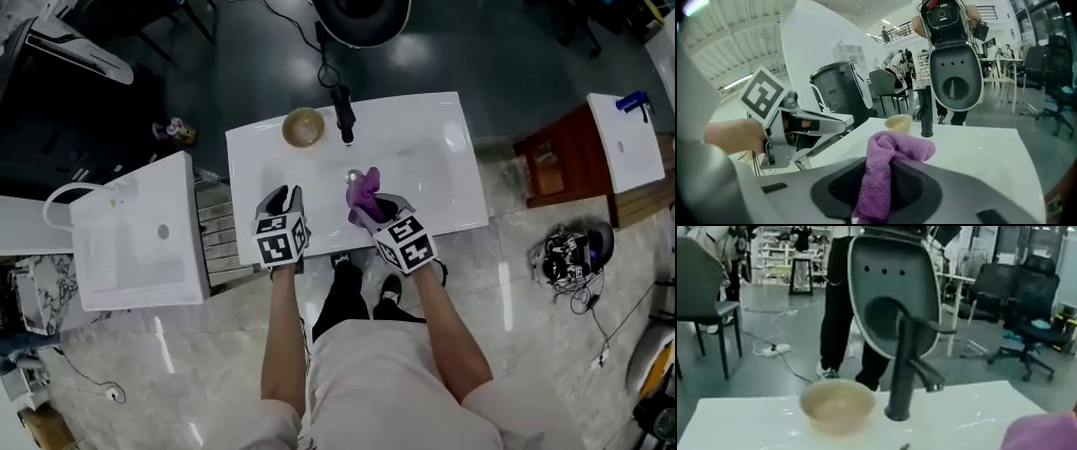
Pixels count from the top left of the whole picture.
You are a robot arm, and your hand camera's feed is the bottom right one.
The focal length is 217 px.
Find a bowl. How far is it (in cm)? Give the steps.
Pixel: (840, 407)
Edges: (808, 387), (865, 422)
Span in pixels = √((865 − 808)² + (422 − 387)²) = 67 px
Actual span ≈ 10.3 cm
Distance = focal length × actual span / span in pixels = 217 × 10.3 / 67 = 33.4 cm
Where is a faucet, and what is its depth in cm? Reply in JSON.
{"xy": [903, 366], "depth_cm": 31.8}
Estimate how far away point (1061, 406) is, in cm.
131.8
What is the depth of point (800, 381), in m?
1.24
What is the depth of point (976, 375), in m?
1.63
